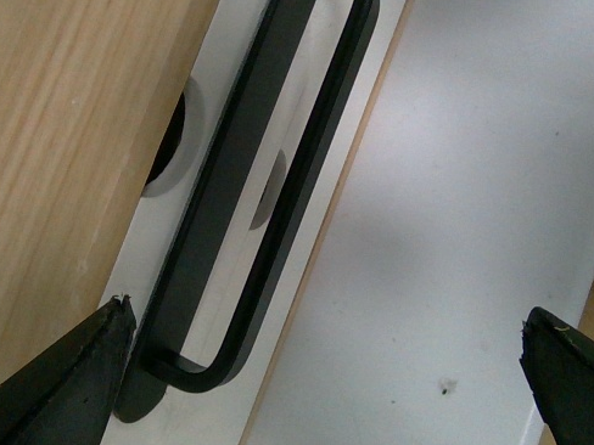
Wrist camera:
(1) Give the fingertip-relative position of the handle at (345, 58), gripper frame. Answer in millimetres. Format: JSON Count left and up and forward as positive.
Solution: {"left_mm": -17, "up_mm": 25, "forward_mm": 104}
